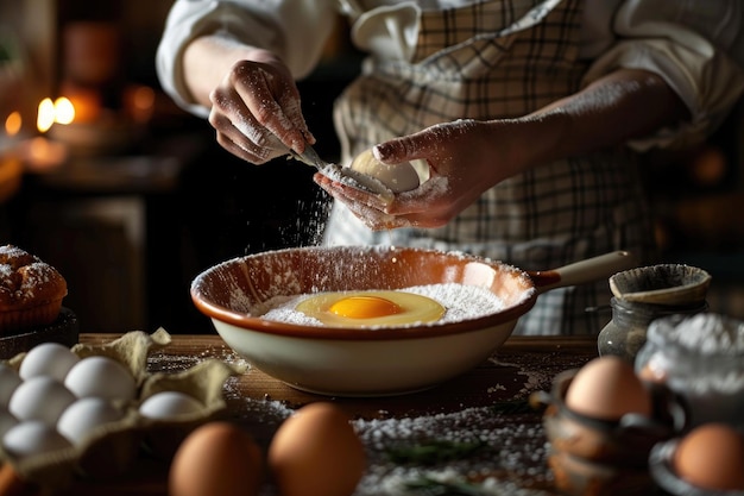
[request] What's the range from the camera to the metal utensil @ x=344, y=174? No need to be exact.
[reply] The camera is 120cm from the metal utensil @ x=344, y=174.
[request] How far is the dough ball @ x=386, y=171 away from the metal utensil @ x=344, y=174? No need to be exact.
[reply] ~7cm
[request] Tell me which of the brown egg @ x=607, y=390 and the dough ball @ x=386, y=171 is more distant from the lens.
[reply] Farther: the dough ball
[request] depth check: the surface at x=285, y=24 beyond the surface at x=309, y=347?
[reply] yes
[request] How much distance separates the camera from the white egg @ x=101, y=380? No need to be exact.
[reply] It's 100cm away.
